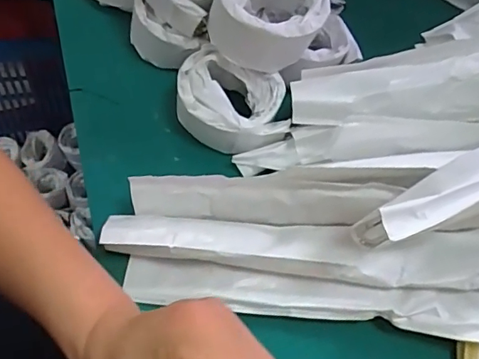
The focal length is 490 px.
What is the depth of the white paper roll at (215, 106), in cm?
45.0
